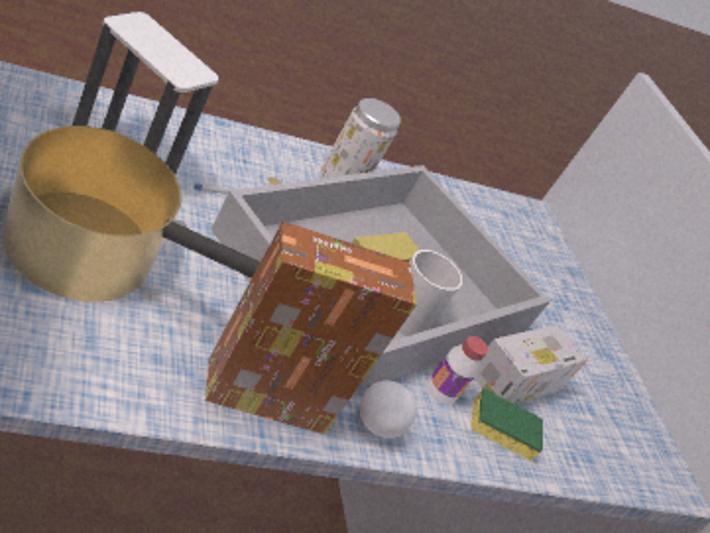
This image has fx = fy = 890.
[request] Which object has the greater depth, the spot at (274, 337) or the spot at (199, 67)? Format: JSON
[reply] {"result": "spot at (199, 67)"}
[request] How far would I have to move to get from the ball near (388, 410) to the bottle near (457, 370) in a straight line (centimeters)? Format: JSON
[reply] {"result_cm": 13.9}
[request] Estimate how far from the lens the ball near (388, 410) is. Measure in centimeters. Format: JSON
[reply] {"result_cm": 107.2}
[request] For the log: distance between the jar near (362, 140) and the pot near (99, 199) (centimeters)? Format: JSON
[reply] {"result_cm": 42.3}
